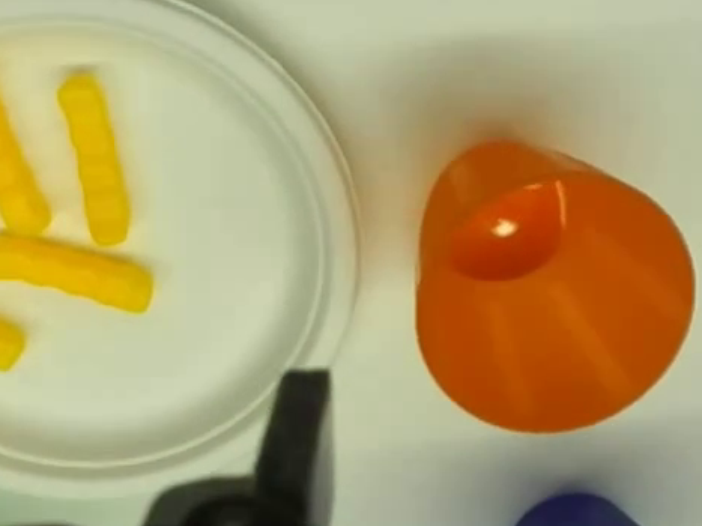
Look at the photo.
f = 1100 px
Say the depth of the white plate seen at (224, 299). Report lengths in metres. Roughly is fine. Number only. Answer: 0.38
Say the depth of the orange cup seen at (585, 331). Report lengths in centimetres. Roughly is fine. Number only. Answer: 31
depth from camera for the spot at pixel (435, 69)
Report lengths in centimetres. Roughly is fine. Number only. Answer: 35
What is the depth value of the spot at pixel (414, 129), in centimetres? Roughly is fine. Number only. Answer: 36
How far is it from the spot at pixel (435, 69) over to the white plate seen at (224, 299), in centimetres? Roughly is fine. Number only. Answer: 11
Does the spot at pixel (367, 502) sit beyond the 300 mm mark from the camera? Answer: yes
